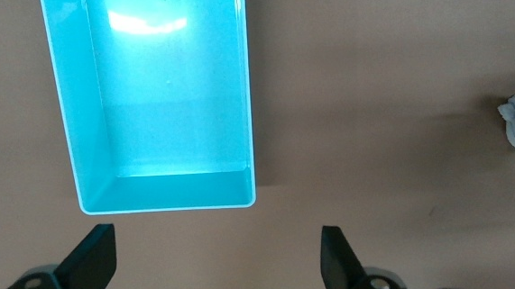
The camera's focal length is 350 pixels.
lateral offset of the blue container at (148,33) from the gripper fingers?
126 mm to the left.
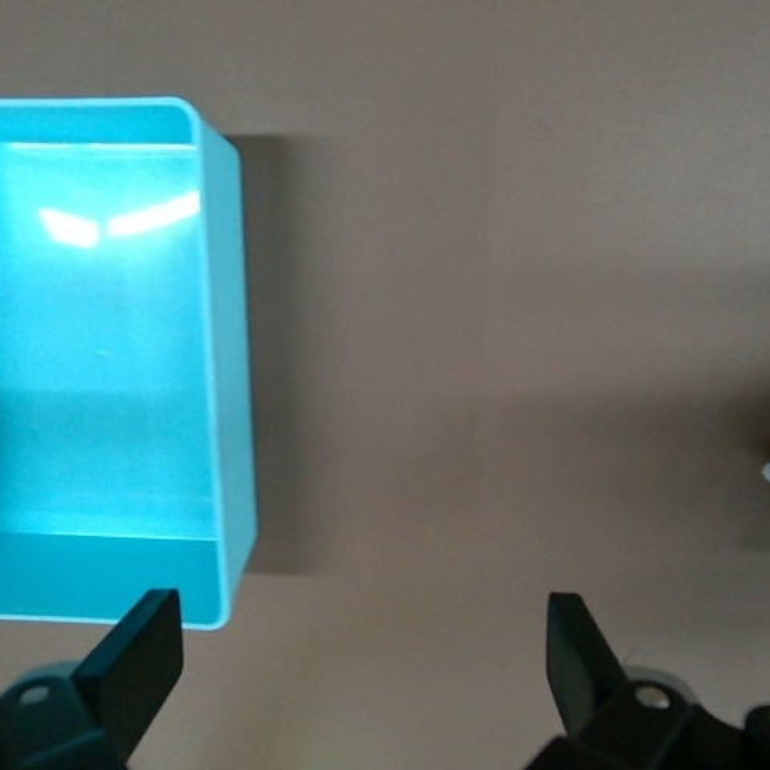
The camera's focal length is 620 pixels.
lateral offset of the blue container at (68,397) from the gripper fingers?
247 mm to the left.
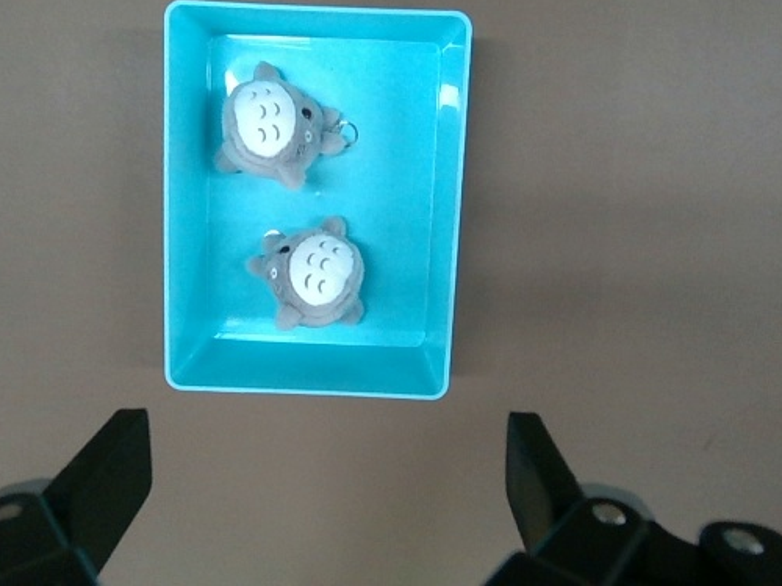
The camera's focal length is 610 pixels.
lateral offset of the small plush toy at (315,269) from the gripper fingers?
35 mm to the left.
